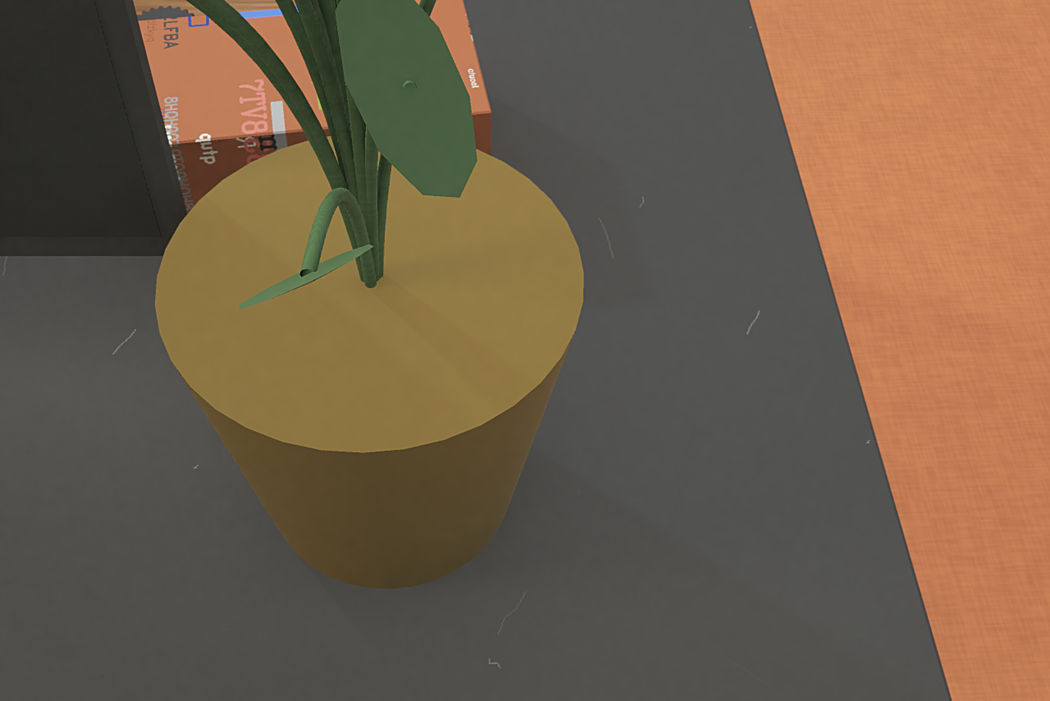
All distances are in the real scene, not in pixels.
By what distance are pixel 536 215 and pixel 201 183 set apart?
0.695 ft

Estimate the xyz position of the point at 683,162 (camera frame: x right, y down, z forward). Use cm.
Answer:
(8.2, -9.7, 64.3)

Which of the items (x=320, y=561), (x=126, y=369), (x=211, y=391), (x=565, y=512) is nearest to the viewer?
(x=211, y=391)

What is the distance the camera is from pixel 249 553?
495mm

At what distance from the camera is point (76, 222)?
17.77 inches

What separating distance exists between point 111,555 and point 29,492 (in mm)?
48

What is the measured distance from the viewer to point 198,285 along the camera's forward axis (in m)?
0.412

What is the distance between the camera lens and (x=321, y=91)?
34.7 centimetres

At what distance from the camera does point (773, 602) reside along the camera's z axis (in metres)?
0.489

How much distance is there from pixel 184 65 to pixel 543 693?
337 mm

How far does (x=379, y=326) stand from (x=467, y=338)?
0.029 metres

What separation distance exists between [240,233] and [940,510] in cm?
99.3

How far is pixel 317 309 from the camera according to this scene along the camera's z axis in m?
0.408

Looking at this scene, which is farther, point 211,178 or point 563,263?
point 211,178

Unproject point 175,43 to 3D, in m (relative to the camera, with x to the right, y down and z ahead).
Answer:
(-0.168, -0.147, 0.600)

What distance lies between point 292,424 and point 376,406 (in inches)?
1.02

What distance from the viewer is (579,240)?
60.6 centimetres

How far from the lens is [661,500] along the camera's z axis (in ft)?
1.694

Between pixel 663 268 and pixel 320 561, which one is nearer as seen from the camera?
pixel 320 561

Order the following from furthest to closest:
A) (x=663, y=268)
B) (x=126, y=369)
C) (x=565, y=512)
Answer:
(x=663, y=268) → (x=126, y=369) → (x=565, y=512)

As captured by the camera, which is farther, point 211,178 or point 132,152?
point 211,178

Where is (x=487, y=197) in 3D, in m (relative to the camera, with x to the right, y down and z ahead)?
(-0.013, -0.054, 0.442)

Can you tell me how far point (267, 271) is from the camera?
1.369 ft
